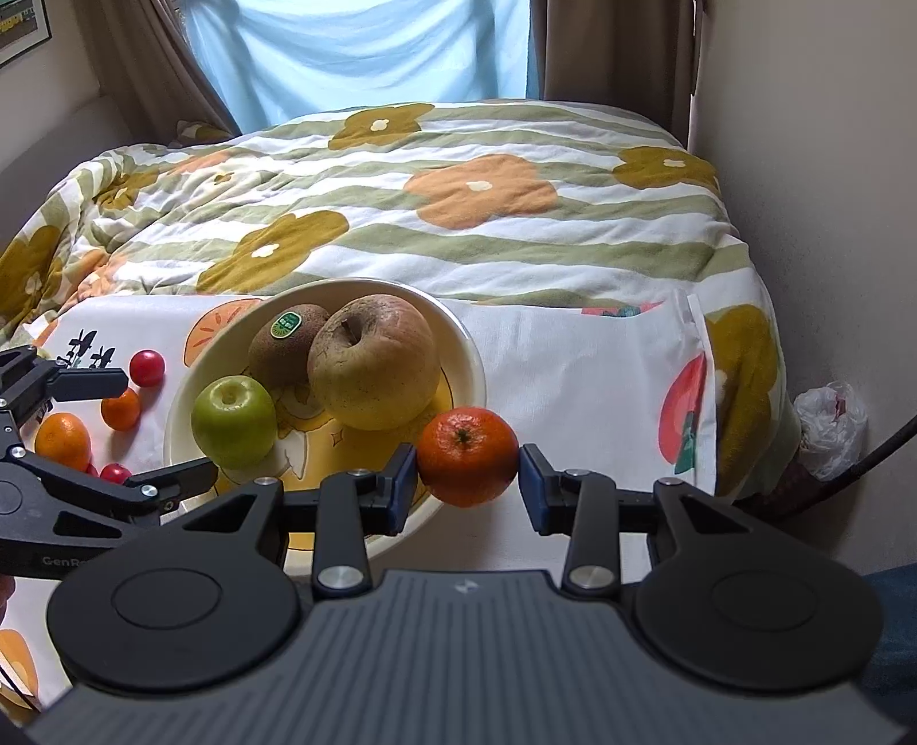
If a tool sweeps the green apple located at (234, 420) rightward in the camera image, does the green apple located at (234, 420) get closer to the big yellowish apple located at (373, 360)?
yes

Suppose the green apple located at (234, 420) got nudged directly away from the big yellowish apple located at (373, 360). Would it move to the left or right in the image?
left

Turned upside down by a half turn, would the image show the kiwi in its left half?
no

